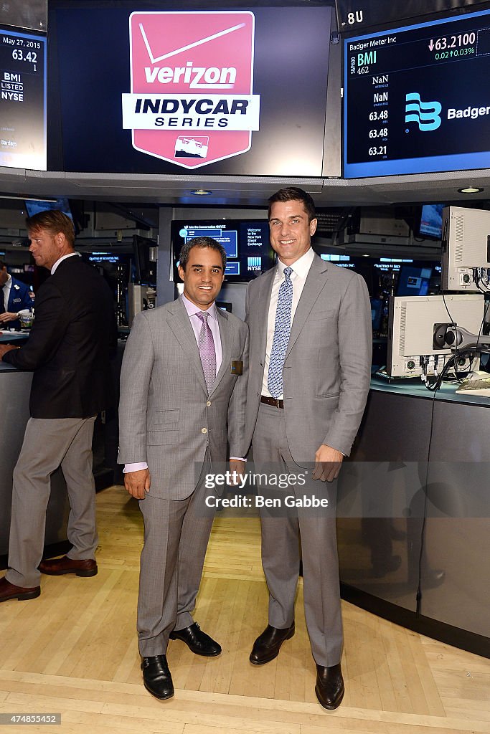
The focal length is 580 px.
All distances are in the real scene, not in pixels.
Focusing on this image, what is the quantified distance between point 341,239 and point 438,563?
5140mm

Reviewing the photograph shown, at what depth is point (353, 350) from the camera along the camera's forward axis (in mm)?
2084

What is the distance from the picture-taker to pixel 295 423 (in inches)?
84.7

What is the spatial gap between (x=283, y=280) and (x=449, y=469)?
1106 millimetres

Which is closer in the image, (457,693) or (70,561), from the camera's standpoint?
(457,693)

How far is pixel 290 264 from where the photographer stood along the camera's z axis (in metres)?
2.23

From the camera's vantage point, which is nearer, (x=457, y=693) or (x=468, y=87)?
(x=457, y=693)

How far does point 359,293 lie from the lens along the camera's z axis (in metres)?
2.11

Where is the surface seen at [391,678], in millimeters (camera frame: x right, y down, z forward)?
(587, 1250, 2314)

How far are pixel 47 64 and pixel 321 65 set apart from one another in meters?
1.43

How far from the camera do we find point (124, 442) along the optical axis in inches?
82.1

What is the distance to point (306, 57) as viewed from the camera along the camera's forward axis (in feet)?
9.61

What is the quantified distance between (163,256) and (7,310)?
2.62 m

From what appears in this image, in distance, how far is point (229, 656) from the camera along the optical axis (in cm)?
243

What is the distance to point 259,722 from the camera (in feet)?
6.68

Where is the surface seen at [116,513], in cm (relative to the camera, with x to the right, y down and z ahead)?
(-88, 101, 397)

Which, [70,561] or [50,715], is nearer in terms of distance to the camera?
[50,715]

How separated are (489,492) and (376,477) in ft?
1.73

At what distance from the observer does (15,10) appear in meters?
2.93

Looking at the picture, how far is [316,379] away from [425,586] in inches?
46.4

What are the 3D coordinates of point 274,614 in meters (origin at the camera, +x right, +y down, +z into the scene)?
(0.13, 1.05, 2.46)
